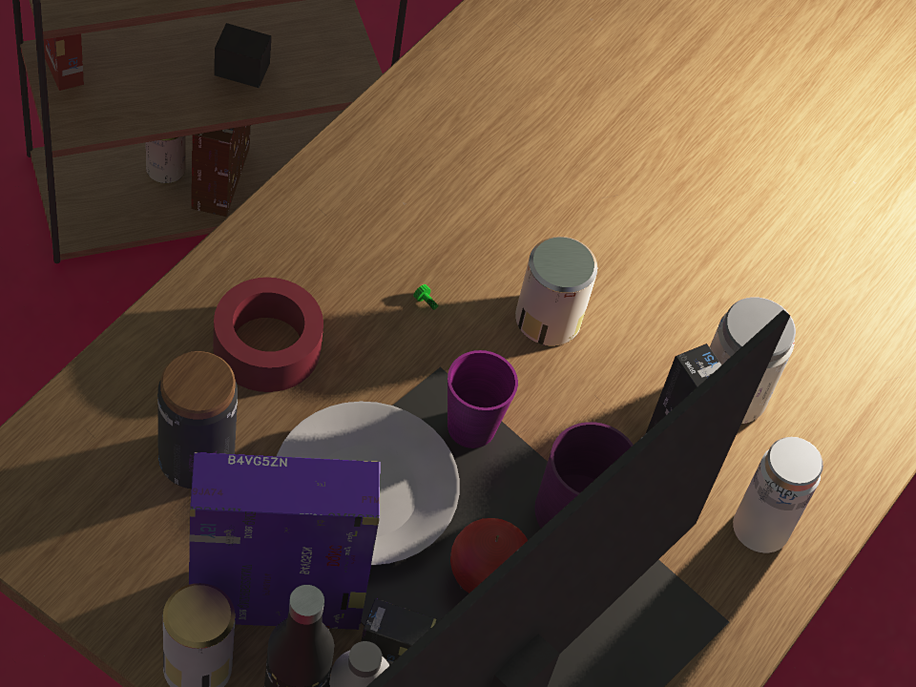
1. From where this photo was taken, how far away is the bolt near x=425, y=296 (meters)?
2.20 metres
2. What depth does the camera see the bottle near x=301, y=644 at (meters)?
1.77 metres
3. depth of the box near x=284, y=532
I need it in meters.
1.81 metres
